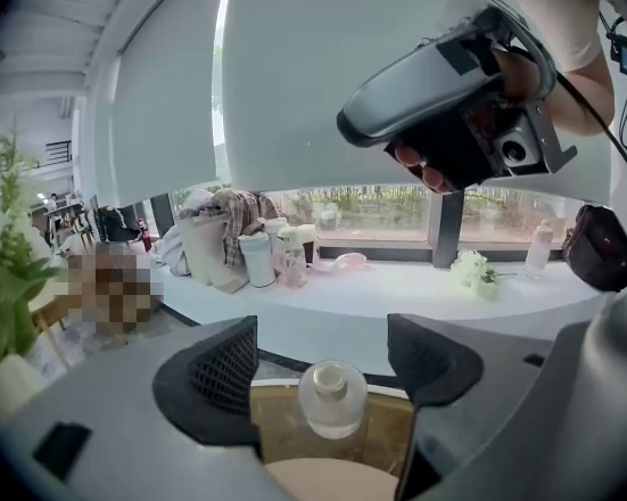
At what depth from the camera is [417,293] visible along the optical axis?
1.466ft

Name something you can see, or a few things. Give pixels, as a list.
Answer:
- jar (332, 395)

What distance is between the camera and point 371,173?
0.47 metres

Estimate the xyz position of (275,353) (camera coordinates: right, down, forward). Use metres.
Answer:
(-0.149, 0.405, 0.627)

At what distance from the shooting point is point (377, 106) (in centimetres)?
7.5

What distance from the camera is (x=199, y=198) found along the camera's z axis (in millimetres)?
594

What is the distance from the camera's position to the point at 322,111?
433 millimetres

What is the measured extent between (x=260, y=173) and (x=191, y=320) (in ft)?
2.99

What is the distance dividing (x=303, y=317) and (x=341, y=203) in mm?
536

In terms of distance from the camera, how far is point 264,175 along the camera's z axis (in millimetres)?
587

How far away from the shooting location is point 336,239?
2.522 feet

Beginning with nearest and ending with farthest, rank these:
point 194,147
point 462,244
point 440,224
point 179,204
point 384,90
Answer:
point 384,90
point 440,224
point 462,244
point 194,147
point 179,204

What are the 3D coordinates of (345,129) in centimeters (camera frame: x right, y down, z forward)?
(2.0, -7.6, 9.2)

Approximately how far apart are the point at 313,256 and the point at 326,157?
1.126 feet

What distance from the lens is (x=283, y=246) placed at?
0.49 metres

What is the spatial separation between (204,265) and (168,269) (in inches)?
17.07

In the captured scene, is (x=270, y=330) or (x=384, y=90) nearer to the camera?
(x=384, y=90)

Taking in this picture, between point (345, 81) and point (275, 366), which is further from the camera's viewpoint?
point (275, 366)
